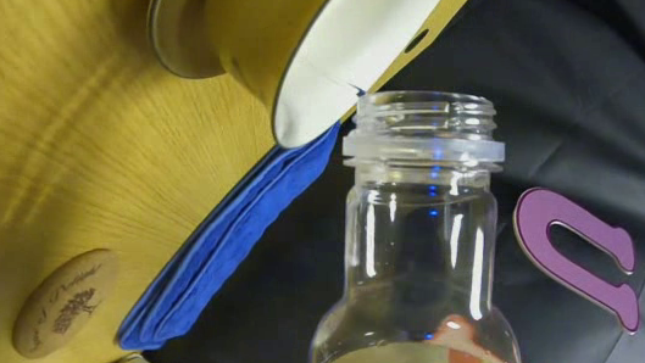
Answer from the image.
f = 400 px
nearest pick (pixel (424, 280), pixel (644, 223)) ... pixel (424, 280)
pixel (393, 272) depth value (cm) ... 9.1
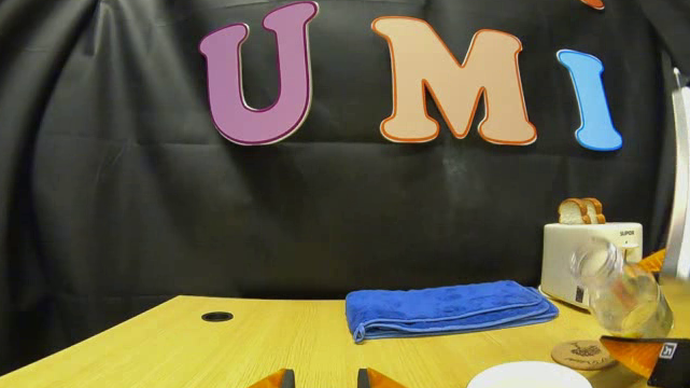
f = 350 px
nearest pick (pixel (435, 89), pixel (129, 364)) ... pixel (129, 364)
pixel (249, 29) depth value (cm) ... 63.3
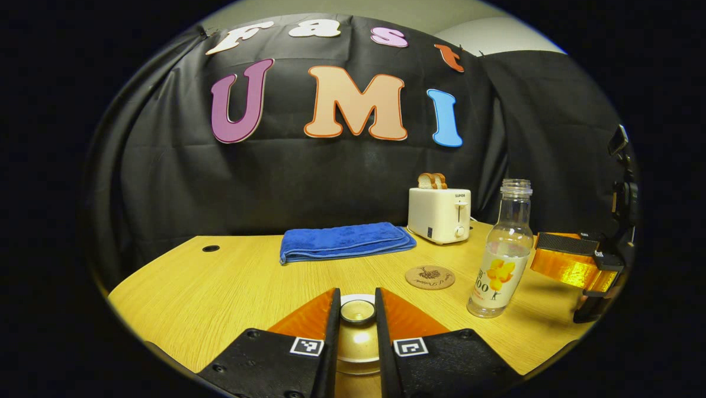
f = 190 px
nearest pick (pixel (436, 158), pixel (234, 201)) ... pixel (234, 201)
pixel (273, 123) depth value (cm) ... 53.1
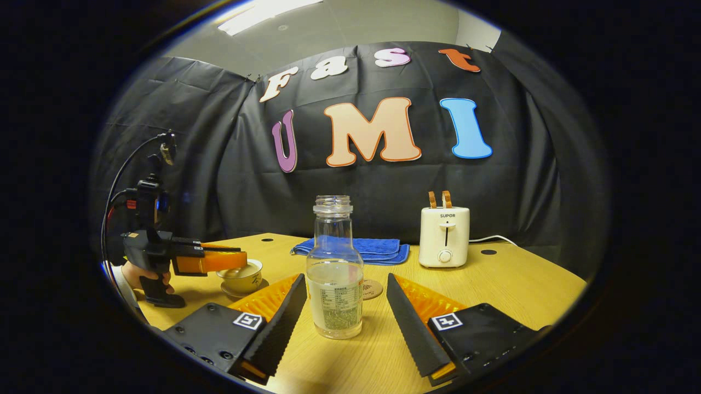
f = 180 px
nearest pick (pixel (233, 232), pixel (299, 216)) ... pixel (299, 216)
pixel (340, 313) depth value (cm) ... 13.7
